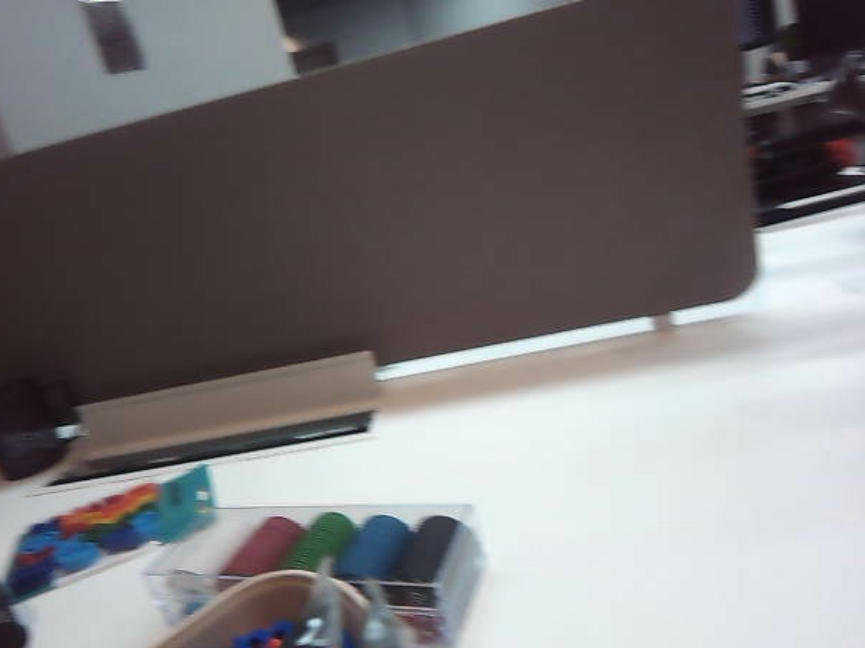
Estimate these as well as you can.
If this photo were placed immediately to the right of another photo, would the beige tray seen at column 275, row 596 be closer to the join than to this photo's outer edge?
1: no
2: yes
2: yes
If the robot shifts sideways to the camera's left, does it go away from or toward the beige tray seen at column 275, row 596?
1: toward
2: away from
1: toward
